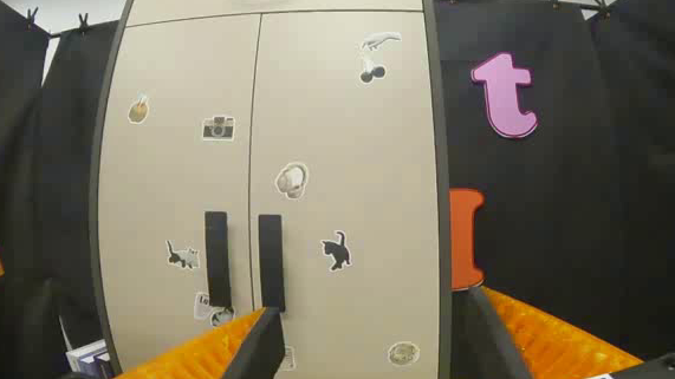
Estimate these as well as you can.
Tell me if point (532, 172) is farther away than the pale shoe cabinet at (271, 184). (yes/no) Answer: yes
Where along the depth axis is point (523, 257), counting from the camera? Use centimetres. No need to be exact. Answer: The camera is 94 centimetres from point (523, 257).
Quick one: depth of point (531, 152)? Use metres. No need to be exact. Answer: 0.96 metres, roughly.
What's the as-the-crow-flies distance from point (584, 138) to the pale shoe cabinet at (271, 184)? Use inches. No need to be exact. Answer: It comes to 37 inches.
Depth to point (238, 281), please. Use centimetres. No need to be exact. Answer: Approximately 50 centimetres.
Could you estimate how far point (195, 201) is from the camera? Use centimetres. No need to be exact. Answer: Roughly 51 centimetres from the viewpoint.
